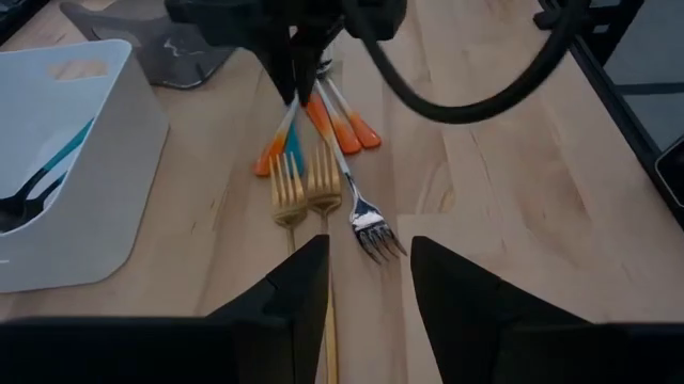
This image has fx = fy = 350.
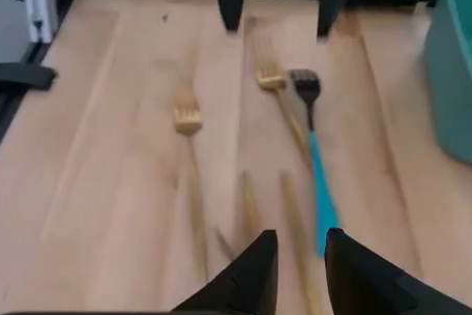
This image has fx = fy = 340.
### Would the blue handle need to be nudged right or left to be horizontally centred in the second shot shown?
left

